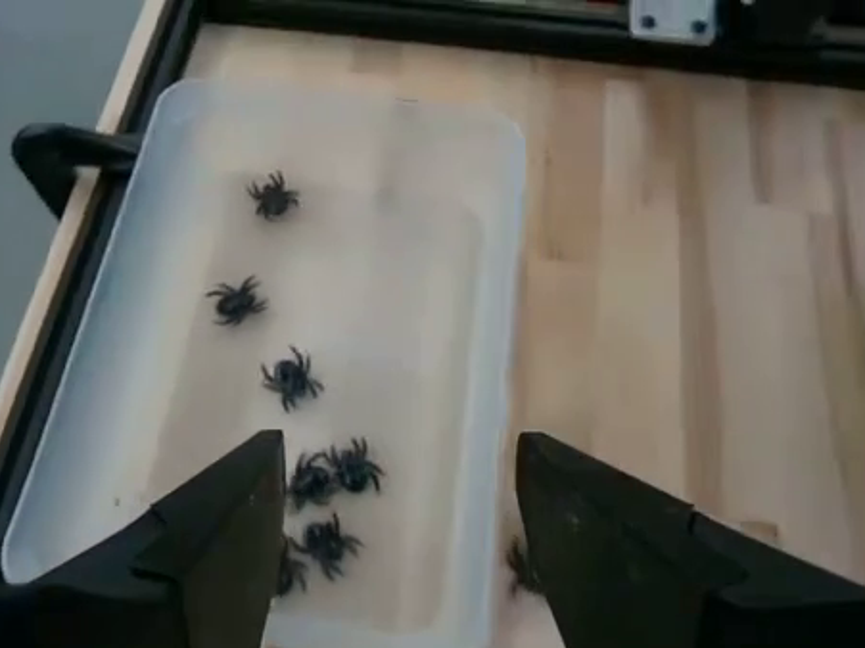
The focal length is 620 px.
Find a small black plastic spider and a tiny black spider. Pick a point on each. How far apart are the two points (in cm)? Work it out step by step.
Small black plastic spider: at (292, 382), depth ~ 32.2 cm
Tiny black spider: at (313, 487), depth ~ 30.3 cm
Offset in the image plane ~ 5.2 cm
Depth offset = 32.2 - 30.3 = 1.9 cm
Total distance = sqrt(offset in the image plane**2 + depth offset**2) = sqrt(5.2**2 + 1.9**2) = 5.5 cm
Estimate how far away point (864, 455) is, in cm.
30.5
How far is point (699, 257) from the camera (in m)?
0.35
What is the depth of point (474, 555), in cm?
29.4
